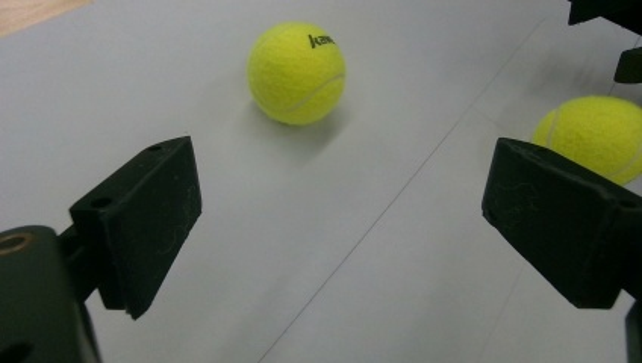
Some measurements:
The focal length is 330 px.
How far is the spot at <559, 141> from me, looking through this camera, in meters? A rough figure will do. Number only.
0.22
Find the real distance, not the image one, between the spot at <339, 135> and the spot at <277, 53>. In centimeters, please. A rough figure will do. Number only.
8
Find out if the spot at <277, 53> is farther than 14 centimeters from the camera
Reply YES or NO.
YES
